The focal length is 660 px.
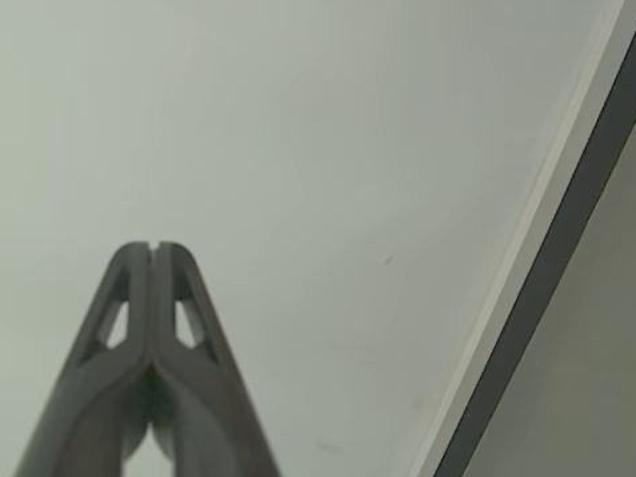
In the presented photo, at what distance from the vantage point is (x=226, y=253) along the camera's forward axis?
2.156 feet

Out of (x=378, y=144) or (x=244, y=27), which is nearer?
(x=244, y=27)

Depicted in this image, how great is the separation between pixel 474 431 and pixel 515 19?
50.6 cm

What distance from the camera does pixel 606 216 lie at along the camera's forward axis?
73.7 cm

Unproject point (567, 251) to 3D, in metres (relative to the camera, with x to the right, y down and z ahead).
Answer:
(0.255, 0.013, 0.763)

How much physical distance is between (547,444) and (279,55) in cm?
52.6

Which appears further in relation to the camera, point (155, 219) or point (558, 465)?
point (558, 465)

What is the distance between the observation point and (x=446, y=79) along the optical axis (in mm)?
626

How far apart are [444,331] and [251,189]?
296mm

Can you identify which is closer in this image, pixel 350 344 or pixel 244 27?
pixel 244 27

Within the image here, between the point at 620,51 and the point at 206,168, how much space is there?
387 millimetres

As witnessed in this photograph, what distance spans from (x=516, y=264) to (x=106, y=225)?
1.426ft

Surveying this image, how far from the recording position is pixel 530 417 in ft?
2.688

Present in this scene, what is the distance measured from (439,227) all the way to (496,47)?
18.4 cm

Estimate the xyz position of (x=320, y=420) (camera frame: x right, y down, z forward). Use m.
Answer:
(-0.001, 0.221, 0.810)

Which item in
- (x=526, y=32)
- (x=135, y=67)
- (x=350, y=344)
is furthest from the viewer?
(x=350, y=344)

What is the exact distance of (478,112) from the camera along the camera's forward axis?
652 millimetres

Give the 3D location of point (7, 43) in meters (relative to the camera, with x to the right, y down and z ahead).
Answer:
(-0.258, -0.165, 0.496)

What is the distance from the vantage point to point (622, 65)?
0.655 meters

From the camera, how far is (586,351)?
749mm

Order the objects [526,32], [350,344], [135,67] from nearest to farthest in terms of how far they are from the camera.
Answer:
1. [135,67]
2. [526,32]
3. [350,344]

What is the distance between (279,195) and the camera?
0.639 m

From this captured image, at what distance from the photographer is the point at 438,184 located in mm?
681
